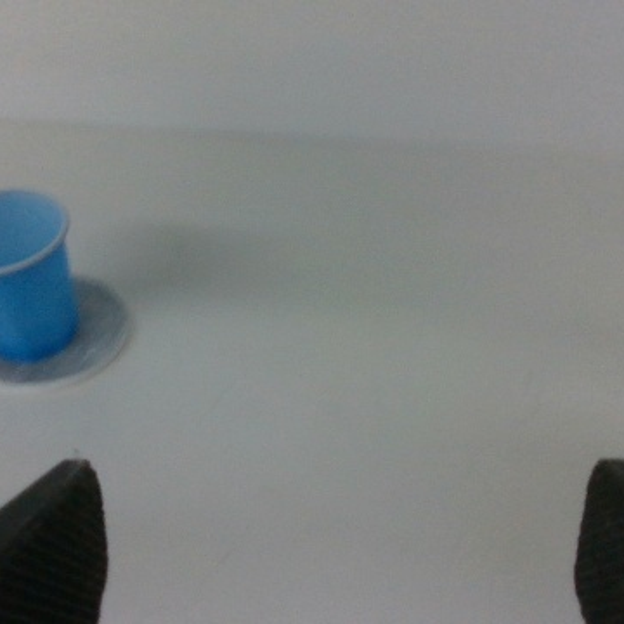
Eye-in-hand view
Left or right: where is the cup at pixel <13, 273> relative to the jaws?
Left.
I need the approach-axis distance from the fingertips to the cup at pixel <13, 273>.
0.265 m.
